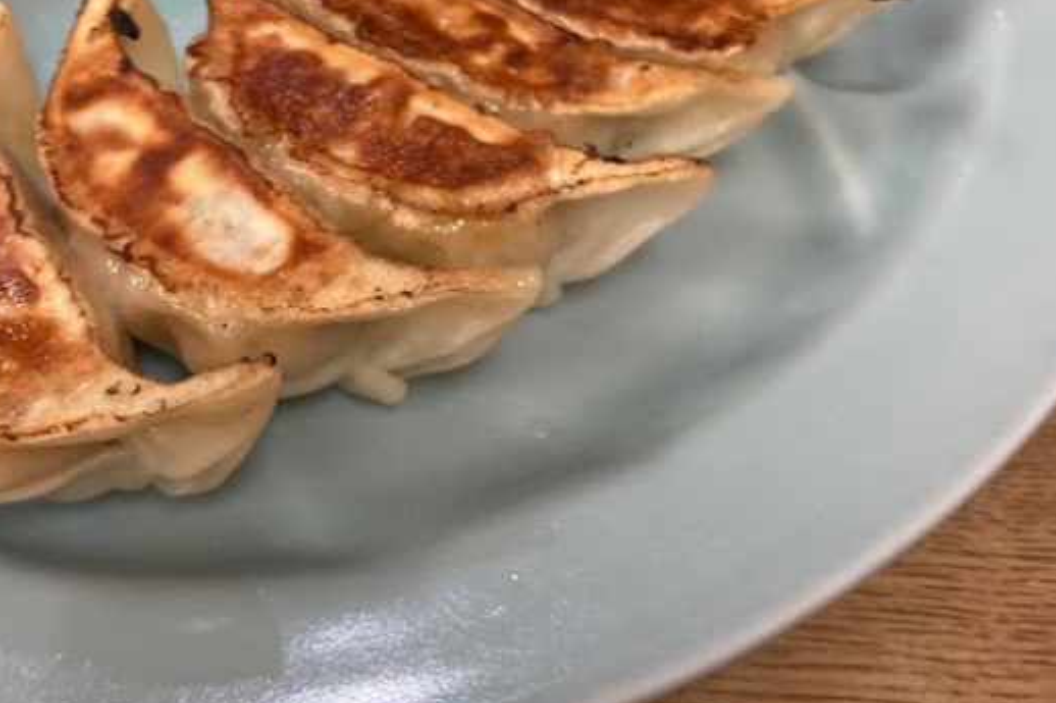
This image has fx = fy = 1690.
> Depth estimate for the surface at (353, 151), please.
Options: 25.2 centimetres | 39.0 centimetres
25.2 centimetres
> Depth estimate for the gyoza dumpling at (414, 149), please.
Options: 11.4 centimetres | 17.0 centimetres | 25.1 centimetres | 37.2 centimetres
25.1 centimetres
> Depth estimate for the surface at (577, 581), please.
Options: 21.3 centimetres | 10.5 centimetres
21.3 centimetres
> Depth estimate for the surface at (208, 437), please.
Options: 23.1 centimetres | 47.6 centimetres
23.1 centimetres
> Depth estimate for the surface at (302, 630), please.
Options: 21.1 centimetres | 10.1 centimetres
21.1 centimetres
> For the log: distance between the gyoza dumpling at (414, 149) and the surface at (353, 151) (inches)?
0.4 inches
